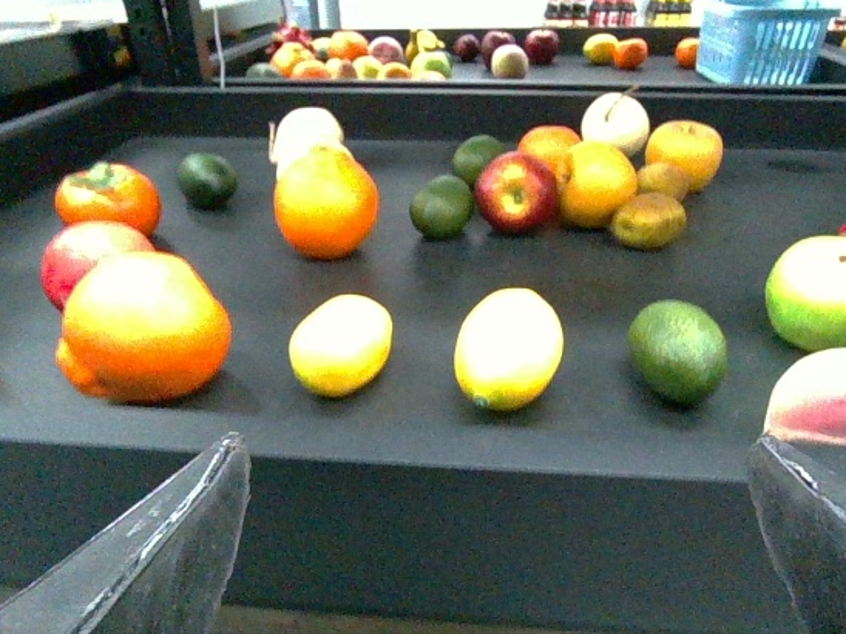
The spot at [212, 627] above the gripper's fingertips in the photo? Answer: no
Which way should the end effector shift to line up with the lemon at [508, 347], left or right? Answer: right
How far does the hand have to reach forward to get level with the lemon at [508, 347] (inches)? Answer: 9.3in
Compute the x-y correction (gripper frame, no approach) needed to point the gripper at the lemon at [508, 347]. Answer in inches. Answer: right by 1.2in, then down by 5.1in
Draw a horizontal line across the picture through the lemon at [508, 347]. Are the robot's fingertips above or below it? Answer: below
